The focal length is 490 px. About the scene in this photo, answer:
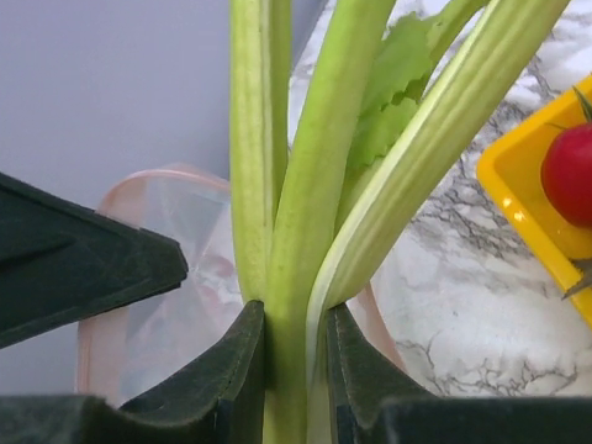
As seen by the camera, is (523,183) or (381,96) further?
(523,183)

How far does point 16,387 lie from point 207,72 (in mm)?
404

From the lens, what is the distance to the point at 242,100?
12.8 centimetres

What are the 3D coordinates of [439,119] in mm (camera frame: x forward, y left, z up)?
(117, -35, 25)

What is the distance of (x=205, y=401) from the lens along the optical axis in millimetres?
76

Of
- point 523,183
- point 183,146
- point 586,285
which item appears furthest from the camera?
point 183,146

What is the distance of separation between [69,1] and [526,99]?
1.419 ft

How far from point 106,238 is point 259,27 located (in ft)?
0.26

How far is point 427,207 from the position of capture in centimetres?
38.9

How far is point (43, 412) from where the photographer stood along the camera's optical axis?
0.121 feet

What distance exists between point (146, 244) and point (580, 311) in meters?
0.20

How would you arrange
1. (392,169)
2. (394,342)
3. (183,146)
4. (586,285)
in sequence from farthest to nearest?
(183,146)
(394,342)
(586,285)
(392,169)

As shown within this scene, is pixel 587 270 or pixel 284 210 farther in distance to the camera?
pixel 587 270

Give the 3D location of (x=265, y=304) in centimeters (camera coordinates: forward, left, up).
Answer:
(13.4, 0.8, -2.3)

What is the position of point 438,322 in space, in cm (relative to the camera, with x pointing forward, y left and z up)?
(33.7, -10.1, -7.2)

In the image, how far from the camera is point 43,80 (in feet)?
1.58

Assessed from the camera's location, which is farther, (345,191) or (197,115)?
(197,115)

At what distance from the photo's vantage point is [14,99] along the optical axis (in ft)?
1.53

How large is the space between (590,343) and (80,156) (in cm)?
48.0

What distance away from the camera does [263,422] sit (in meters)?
0.13

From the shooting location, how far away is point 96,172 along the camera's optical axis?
52.2cm

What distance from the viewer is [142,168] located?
0.55 metres

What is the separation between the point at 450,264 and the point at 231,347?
279 millimetres
